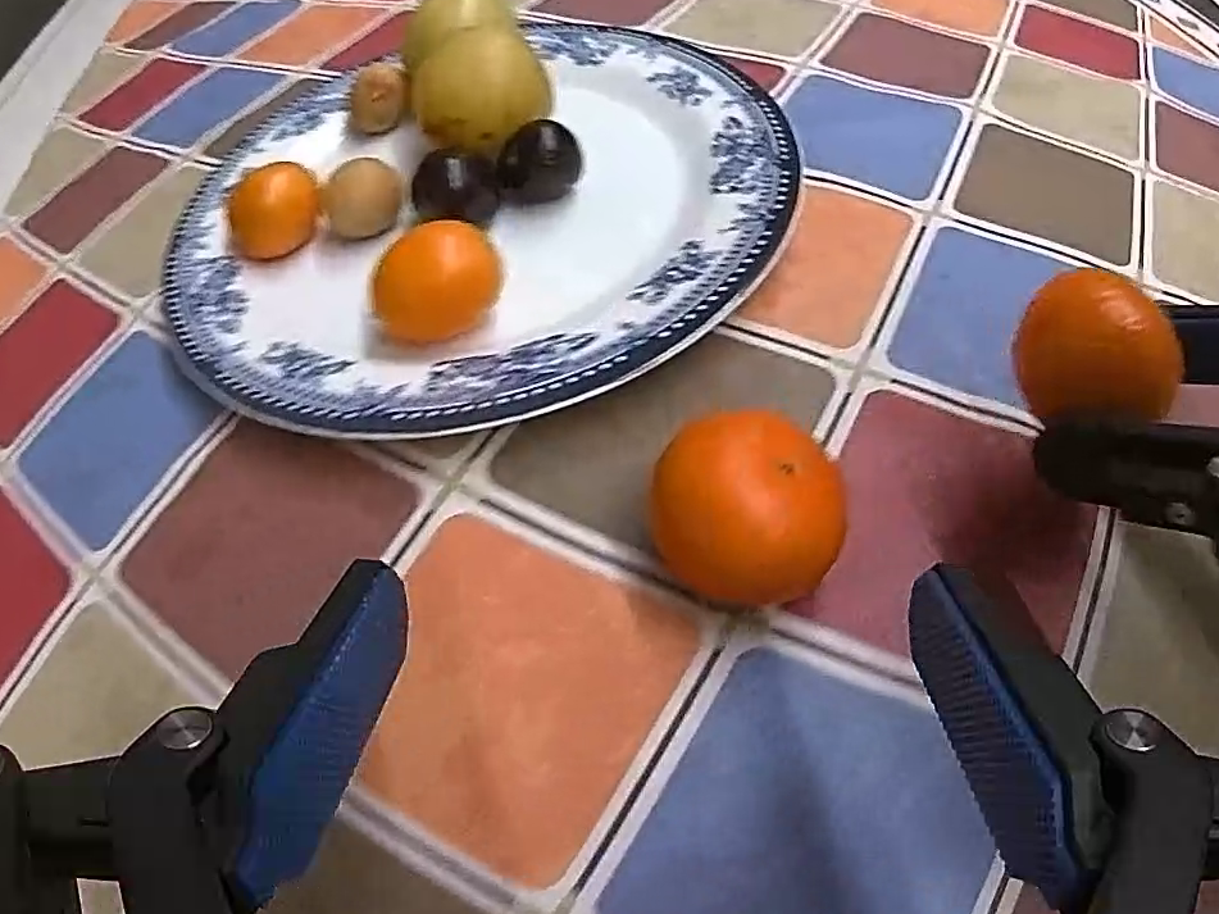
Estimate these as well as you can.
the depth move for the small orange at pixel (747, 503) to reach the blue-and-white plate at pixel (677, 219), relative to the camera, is farther
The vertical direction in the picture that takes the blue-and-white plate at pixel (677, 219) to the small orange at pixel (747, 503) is down.
